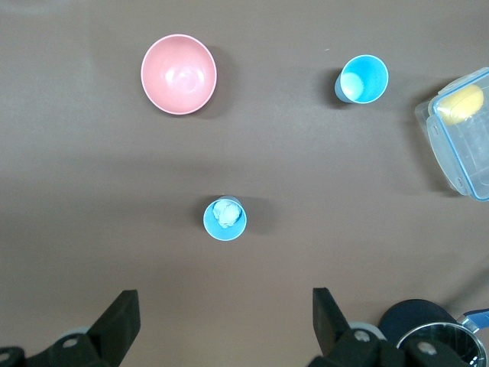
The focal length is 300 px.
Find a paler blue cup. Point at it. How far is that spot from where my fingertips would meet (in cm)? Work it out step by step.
Where the fingertips would meet: pixel (226, 292), depth ~ 16.4 cm
Paler blue cup: pixel (362, 82), depth ~ 54.0 cm
Forward = object depth - fingertip depth = 54.0 - 16.4 = 37.6 cm
Right of the fingertips ~ 22.4 cm
Down from the fingertips ~ -24.8 cm
Straight-line distance = sqrt(forward**2 + right**2 + down**2) = sqrt(37.6**2 + 22.4**2 + (-24.8)**2) = 50.3 cm
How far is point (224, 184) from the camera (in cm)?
59.3
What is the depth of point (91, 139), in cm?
59.0
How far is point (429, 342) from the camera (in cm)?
9.6
